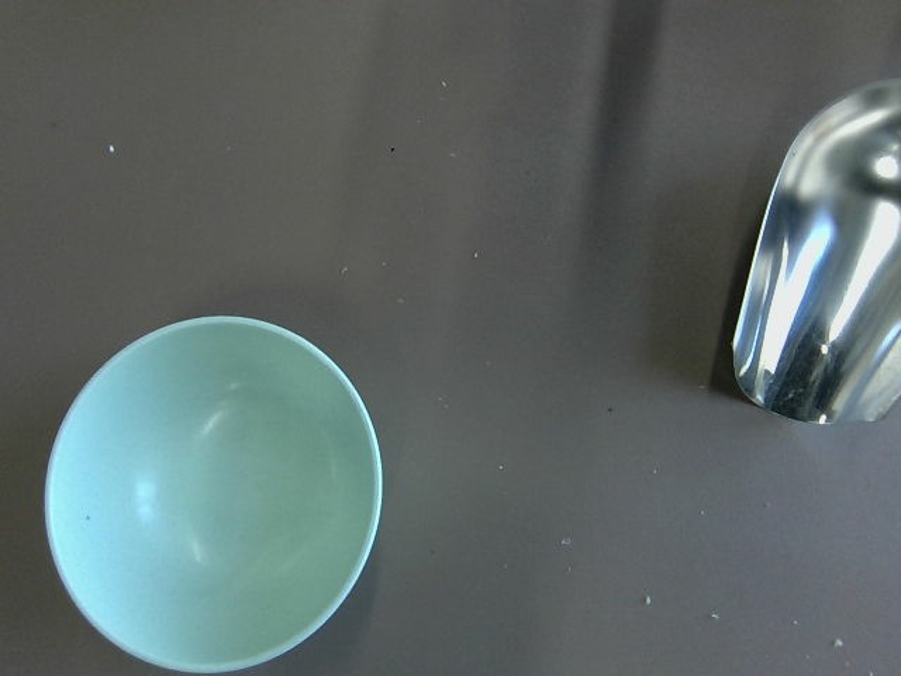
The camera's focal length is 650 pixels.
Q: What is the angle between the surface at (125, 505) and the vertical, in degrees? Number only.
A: 31
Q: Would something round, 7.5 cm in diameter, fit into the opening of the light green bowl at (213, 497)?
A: Yes.
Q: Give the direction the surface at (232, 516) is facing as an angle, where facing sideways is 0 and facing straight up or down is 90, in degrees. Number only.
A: 85
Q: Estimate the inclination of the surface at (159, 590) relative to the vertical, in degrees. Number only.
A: 26
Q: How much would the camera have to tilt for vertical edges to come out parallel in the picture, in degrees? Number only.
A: 80
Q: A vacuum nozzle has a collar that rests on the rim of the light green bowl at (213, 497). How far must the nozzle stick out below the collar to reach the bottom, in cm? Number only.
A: 4.8
